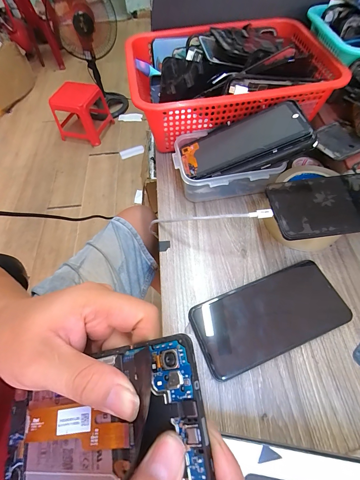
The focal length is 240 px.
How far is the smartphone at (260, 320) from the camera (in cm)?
25.3
